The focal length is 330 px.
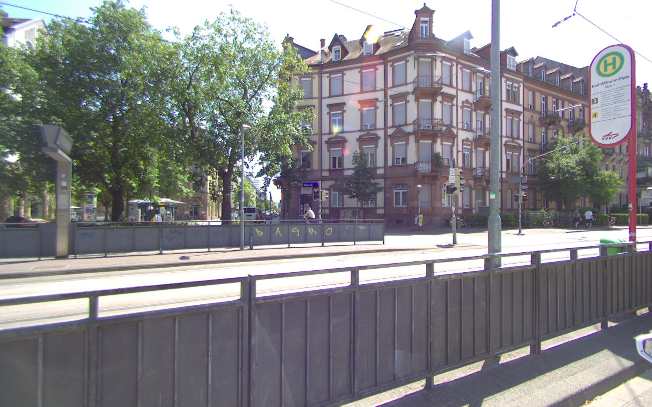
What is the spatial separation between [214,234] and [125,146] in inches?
424

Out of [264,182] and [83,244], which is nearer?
[83,244]

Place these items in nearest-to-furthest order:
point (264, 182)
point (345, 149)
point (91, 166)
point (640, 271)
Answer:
point (640, 271) → point (91, 166) → point (264, 182) → point (345, 149)

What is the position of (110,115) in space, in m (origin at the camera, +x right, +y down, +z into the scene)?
(-13.07, -5.24, 20.05)

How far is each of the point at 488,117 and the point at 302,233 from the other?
10036 millimetres

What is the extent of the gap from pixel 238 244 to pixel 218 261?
6.97 ft

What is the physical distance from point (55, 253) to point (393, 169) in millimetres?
26340

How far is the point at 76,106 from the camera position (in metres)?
18.2

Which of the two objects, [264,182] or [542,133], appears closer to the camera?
[264,182]

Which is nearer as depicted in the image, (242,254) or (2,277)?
(2,277)

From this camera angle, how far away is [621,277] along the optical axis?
4.24 m

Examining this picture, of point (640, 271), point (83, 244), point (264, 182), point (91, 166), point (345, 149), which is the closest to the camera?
point (640, 271)

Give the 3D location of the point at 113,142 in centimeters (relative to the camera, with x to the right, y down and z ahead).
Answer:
(-1118, -316, 1738)

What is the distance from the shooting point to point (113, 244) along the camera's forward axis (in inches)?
383

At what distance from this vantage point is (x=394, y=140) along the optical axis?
31190 mm

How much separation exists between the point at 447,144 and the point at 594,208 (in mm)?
24602

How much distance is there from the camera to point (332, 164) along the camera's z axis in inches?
1450

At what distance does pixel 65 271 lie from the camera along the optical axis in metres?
7.64

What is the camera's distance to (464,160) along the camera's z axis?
33.3 m

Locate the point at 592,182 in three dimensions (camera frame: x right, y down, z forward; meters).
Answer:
(26.08, -2.26, 33.07)

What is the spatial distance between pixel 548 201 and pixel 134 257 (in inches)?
1741

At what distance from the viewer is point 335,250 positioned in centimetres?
1122

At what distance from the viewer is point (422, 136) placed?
3023 centimetres
